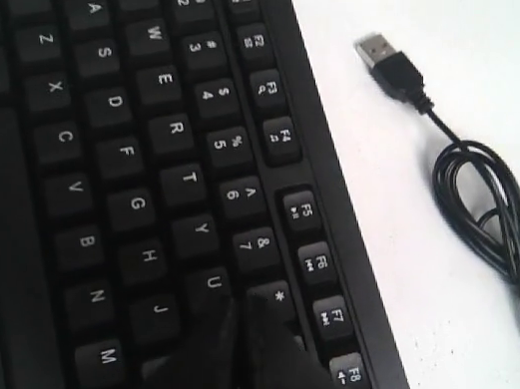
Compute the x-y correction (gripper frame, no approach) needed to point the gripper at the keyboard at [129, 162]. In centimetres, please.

Left 4 centimetres; up 3 centimetres

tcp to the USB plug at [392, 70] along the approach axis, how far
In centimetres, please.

11 centimetres

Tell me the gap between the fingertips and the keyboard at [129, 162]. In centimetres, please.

8 centimetres

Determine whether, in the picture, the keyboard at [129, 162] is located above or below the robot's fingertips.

Above

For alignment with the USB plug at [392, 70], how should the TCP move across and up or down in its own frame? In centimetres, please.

Right 7 centimetres; up 6 centimetres

